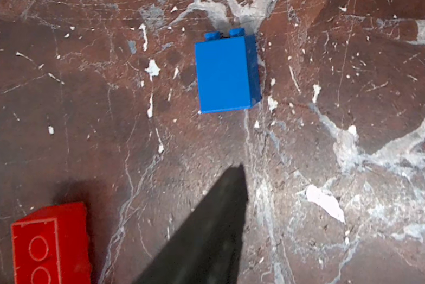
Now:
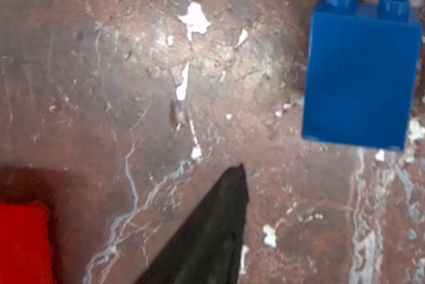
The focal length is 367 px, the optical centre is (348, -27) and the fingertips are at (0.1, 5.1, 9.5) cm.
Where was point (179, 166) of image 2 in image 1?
[153, 160]
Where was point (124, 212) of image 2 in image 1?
[126, 199]
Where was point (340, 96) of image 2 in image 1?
[214, 82]
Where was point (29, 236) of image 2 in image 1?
[75, 217]
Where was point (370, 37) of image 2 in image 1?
[222, 48]
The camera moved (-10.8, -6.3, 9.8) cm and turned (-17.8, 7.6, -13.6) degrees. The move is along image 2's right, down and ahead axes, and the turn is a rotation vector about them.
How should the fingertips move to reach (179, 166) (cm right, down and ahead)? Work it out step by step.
In image 1: (153, 160)
Lens distortion: small
With the camera's turn undone = (153, 160) rotated by (17.8, -7.6, 13.6) degrees = (80, -12)
Shift in y = -12 − 166 = -178 px
Pixels from centre = -12 − (-27) = 15 px
Depth = (focal length × move down − pixels from centre × move ahead) / shift = (367 × (-6.3) − 15 × 9.8) / (-178) = (-2312.1 − 147) / (-178) = -2459.1 / (-178) = 13.8 cm
Right of the camera ≈ -6.3 cm
Down from the camera ≈ 6.8 cm
Offset = (right, down, depth) − fingertips = (-6.3, 6.8, 13.8) − (0.1, 5.1, 9.5) = (-6.4, 1.7, 4.3) cm
Between the fingers? no
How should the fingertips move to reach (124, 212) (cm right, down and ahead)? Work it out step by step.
In image 1: (126, 199)
Lens distortion: small
With the camera's turn undone = (126, 199) rotated by (17.8, -7.6, 13.6) degrees = (49, 18)
Shift in y = 18 − 212 = -194 px
Pixels from centre = 18 − (-27) = 45 px
Depth = (focal length × move down − pixels from centre × move ahead) / shift = (367 × (-6.3) − 45 × 9.8) / (-194) = (-2312.1 − 441) / (-194) = -2753.1 / (-194) = 14.2 cm
Right of the camera ≈ -8.7 cm
Down from the camera ≈ 8.6 cm
Offset = (right, down, depth) − fingertips = (-8.7, 8.6, 14.2) − (0.1, 5.1, 9.5) = (-8.8, 3.5, 4.7) cm
Between the fingers? no
